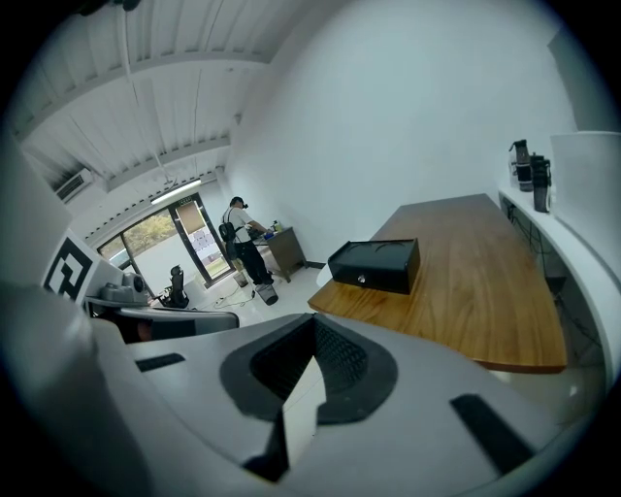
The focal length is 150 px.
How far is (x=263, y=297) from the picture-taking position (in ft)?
5.807

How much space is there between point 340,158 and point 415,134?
618 millimetres

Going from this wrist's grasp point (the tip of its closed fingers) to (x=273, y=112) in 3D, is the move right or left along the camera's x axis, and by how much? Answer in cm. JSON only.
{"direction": "left", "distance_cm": 46.0}

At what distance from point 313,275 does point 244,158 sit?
2.336 metres

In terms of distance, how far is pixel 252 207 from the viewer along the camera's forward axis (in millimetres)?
2919

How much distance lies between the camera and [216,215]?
3.643m

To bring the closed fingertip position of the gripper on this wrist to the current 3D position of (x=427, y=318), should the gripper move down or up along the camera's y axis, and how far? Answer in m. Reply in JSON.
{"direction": "down", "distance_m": 0.086}

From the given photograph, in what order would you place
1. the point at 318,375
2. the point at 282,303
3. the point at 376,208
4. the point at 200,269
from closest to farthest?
1. the point at 318,375
2. the point at 376,208
3. the point at 282,303
4. the point at 200,269

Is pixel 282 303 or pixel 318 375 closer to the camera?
pixel 318 375

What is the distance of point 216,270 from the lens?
12.448 ft

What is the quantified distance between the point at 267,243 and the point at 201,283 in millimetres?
2655

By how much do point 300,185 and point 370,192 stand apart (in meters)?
0.853

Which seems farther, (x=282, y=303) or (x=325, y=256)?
(x=325, y=256)

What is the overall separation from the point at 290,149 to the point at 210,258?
3.779m

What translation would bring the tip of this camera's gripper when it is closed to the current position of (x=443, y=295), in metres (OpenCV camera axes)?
(0.281, 0.053, 0.135)

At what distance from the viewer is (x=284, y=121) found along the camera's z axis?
50.96 inches

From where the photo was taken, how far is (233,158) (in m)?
2.543

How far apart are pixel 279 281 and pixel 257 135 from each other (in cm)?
222.4

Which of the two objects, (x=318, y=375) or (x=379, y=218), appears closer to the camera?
(x=318, y=375)

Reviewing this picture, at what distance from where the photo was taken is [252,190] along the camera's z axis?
101.17 inches

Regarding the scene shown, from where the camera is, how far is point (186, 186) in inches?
94.95

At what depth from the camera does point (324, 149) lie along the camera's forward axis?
1.183 meters

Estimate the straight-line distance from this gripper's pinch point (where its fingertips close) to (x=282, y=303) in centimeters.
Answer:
180.8

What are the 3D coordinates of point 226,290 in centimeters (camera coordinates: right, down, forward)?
(-185.6, 96.6, 279.7)

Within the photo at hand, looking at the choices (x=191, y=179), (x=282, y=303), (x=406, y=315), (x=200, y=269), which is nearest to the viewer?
(x=406, y=315)

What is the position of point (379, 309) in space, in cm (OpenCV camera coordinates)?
(14.8, 14.3, 29.8)

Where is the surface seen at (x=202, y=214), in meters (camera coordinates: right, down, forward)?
(-3.113, -0.878, 3.496)
